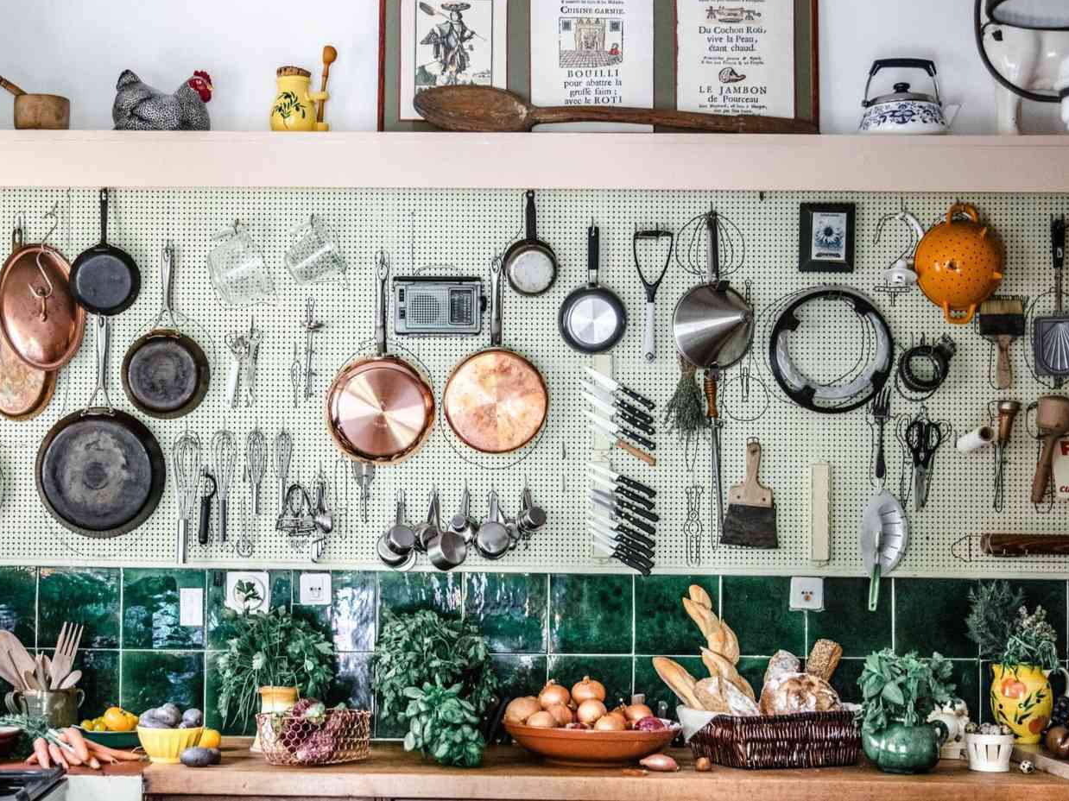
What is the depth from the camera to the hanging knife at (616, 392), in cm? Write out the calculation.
Edges: (585, 373), (655, 406)
True size across the line of sight ≈ 21.5 cm
Size in the image = √((655 − 585)² + (406 − 373)²) = 77 px
Focal length ≈ 1290 px
Depth = focal length × true size ÷ size in the image = 1290 × 21.5 ÷ 77 = 360.2 cm
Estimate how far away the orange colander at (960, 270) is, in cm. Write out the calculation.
Edges: (994, 228), (926, 298)
True size across the line of sight ≈ 26.1 cm
Size in the image = √((994 − 926)² + (298 − 228)²) = 98 px
Depth = focal length × true size ÷ size in the image = 1290 × 26.1 ÷ 98 = 343.6 cm
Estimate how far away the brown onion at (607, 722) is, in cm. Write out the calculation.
Edges: (592, 724), (627, 724)
True size across the line of sight ≈ 8.6 cm
Size in the image = 627 − 592 = 35 px
Depth = focal length × true size ÷ size in the image = 1290 × 8.6 ÷ 35 = 317.0 cm
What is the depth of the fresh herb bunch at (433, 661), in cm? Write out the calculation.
Edges: (370, 669), (495, 669)
True size across the line of sight ≈ 32.2 cm
Size in the image = 495 − 370 = 125 px
Depth = focal length × true size ÷ size in the image = 1290 × 32.2 ÷ 125 = 332.3 cm
